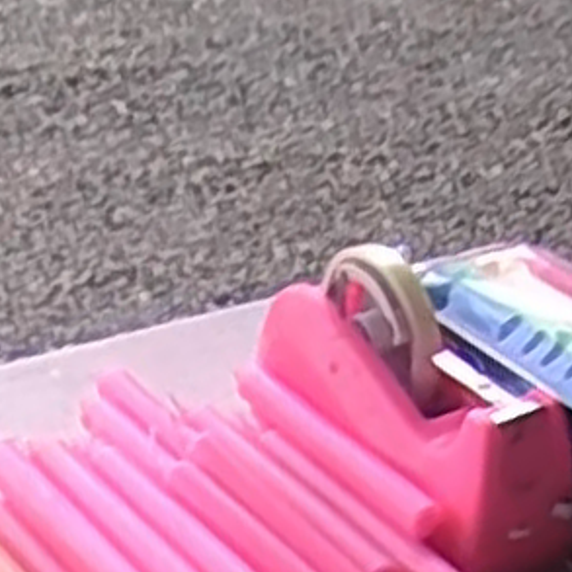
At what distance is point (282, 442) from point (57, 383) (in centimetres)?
16.6

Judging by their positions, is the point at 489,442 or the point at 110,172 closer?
the point at 489,442

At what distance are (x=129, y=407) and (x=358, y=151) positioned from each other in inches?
80.80

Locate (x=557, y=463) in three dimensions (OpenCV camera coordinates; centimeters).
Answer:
(12.4, 8.1, 62.2)

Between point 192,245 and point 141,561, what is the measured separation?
183.9 centimetres

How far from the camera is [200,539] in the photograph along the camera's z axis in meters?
0.584

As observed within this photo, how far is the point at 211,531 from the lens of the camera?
59.0 centimetres

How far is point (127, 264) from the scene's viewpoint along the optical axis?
7.644 feet

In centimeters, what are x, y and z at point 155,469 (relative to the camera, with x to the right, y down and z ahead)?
(-5.9, 8.3, 62.6)

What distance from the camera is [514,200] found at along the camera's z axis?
8.363 feet

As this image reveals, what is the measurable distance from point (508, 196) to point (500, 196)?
23mm

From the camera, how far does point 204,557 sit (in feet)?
1.881

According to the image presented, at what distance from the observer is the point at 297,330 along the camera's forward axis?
694 millimetres

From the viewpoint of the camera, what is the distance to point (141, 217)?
246.8 cm

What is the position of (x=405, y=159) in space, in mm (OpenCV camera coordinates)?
(232, -246, 2707)

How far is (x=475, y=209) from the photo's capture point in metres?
2.510

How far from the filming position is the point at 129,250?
2371mm

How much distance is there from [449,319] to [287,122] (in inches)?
86.34

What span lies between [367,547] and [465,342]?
113mm
